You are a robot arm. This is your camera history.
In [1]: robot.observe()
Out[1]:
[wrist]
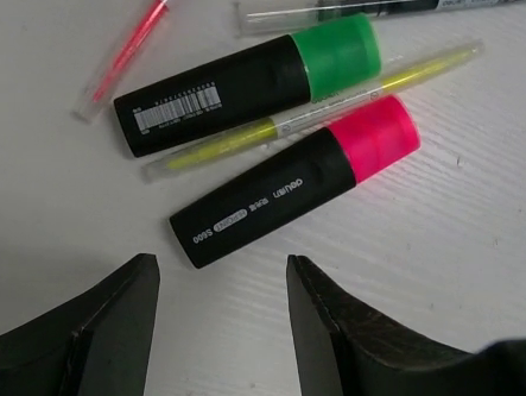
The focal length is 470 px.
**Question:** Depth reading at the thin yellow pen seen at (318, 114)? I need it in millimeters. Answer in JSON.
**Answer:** {"value_mm": 188}

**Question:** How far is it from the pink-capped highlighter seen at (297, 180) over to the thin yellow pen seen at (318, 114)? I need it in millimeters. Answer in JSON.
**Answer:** {"value_mm": 29}

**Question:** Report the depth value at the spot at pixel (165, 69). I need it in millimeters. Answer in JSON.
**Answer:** {"value_mm": 183}

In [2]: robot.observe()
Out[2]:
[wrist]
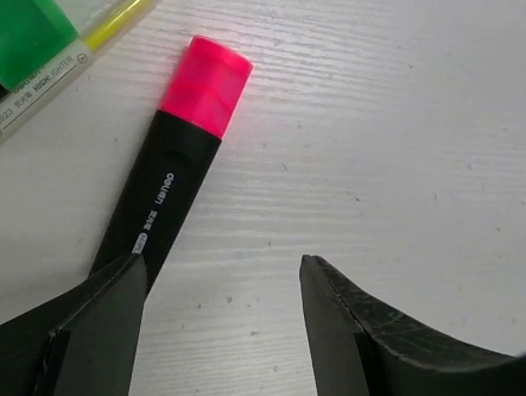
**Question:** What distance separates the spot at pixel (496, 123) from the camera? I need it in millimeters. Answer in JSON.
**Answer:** {"value_mm": 243}

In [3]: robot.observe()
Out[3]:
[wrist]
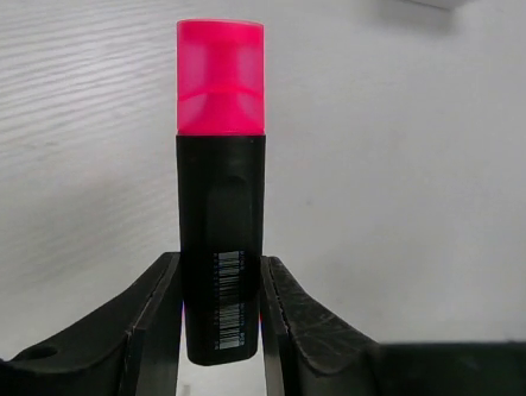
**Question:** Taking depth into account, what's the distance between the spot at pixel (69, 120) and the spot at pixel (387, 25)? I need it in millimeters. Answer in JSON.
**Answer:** {"value_mm": 232}

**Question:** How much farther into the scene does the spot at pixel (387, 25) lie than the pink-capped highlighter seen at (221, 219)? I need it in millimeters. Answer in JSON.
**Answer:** {"value_mm": 198}

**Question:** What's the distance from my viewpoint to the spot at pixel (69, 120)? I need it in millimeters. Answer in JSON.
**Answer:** {"value_mm": 214}

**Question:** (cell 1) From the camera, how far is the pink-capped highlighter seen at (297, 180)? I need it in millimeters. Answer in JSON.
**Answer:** {"value_mm": 181}

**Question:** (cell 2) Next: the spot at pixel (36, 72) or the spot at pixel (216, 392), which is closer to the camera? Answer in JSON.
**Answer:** {"value": "spot at pixel (36, 72)"}

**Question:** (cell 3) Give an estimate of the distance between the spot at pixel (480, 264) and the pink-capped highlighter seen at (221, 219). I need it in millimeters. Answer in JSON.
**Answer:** {"value_mm": 292}

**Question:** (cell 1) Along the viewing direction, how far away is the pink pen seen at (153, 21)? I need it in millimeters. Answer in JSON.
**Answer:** {"value_mm": 179}

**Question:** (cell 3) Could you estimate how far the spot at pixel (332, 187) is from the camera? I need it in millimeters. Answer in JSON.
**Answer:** {"value_mm": 294}

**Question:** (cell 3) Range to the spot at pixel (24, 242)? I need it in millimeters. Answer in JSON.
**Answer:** {"value_mm": 198}

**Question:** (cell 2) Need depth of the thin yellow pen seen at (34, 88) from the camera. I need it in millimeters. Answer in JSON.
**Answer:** {"value_mm": 160}

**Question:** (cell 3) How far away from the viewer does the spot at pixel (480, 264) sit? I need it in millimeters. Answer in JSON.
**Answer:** {"value_mm": 363}

